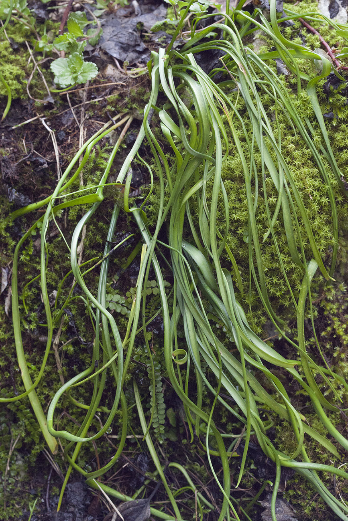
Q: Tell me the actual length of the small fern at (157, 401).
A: ~6.2 cm
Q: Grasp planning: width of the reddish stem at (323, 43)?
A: ~0.3 cm
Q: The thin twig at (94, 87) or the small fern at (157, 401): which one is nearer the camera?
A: the small fern
